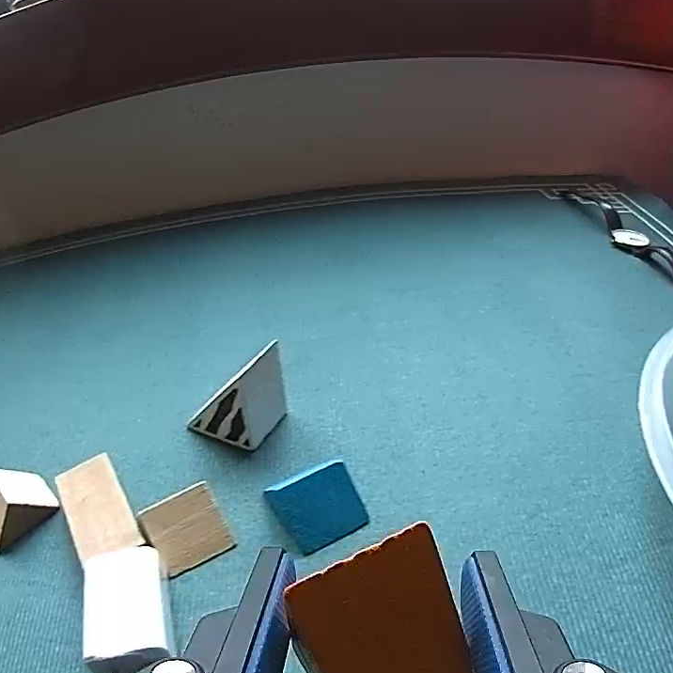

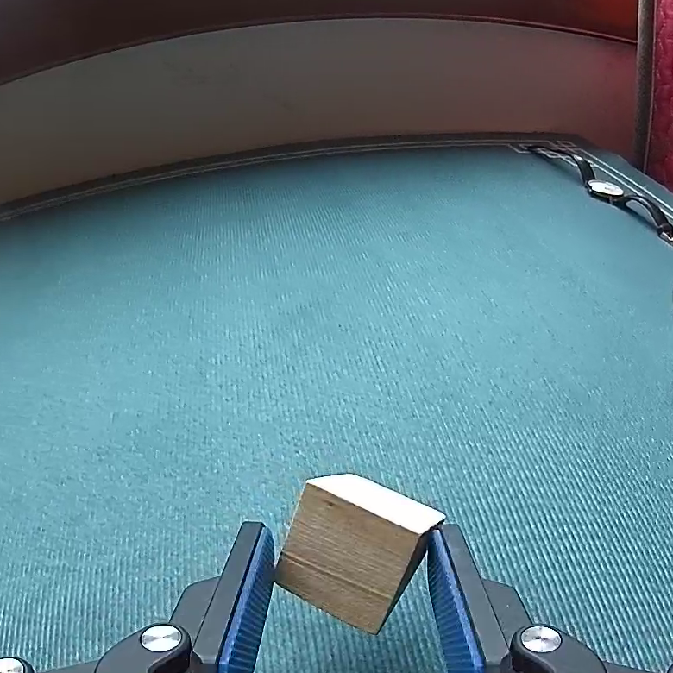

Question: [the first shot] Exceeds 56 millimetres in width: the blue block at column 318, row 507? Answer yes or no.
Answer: no

